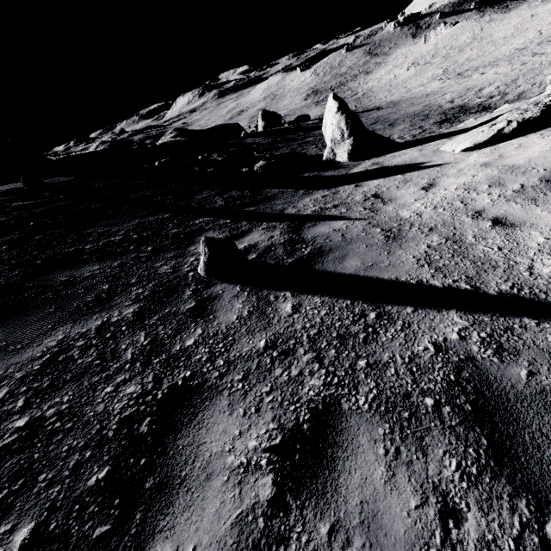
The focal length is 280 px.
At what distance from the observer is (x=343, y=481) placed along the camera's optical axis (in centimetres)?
153

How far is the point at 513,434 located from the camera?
1.61 meters

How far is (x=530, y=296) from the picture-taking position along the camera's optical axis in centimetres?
261

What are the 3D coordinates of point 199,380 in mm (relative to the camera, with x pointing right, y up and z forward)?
(-635, -872, 2297)

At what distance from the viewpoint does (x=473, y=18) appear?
2525 inches

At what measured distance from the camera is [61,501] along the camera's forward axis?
160 cm

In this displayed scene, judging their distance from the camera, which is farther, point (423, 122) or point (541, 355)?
point (423, 122)

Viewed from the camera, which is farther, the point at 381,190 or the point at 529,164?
the point at 381,190

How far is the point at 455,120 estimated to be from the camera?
17.9 m

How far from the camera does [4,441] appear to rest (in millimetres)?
1948

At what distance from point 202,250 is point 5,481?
2.69m

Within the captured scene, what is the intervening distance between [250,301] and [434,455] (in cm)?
216

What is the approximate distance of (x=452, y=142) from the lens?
7984 millimetres

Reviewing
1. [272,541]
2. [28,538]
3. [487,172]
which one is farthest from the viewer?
[487,172]

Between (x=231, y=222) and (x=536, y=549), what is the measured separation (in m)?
5.81

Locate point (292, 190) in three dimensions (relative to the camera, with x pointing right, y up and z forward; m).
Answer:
(0.51, 2.56, 8.32)

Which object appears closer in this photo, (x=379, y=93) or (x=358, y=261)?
(x=358, y=261)

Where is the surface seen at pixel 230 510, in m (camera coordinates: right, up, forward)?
(-0.24, -1.27, 1.48)

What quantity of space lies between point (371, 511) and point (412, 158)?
30.0 ft

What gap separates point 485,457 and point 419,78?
6904 centimetres

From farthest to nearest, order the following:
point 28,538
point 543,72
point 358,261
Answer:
point 543,72 > point 358,261 > point 28,538

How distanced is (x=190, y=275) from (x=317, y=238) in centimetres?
211

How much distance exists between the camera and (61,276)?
4.16m
